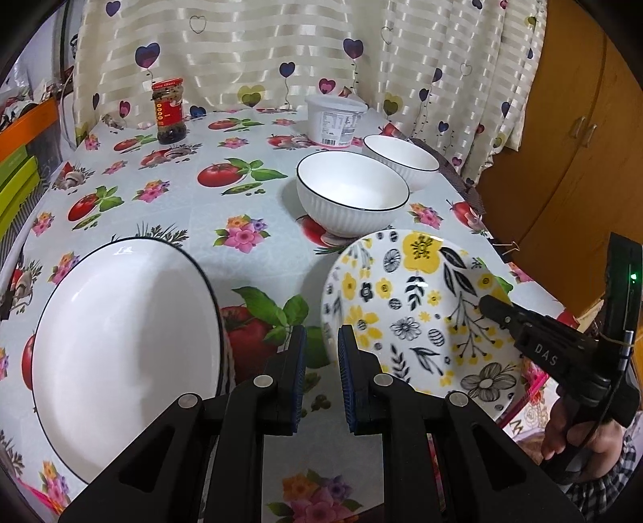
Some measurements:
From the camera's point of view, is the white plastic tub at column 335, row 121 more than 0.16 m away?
Yes.

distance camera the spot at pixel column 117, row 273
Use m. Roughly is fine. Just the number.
0.15

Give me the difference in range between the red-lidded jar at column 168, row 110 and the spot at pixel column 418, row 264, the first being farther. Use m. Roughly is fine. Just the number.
0.12

